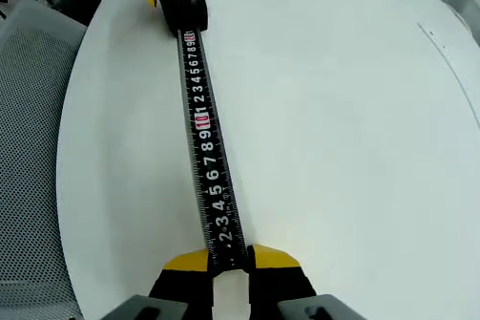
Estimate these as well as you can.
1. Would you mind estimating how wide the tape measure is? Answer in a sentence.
The tape measure is approximately 2.3 centimeters in width.
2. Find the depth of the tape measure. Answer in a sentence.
The camera sees the tape measure at a depth of 11.8 centimeters.
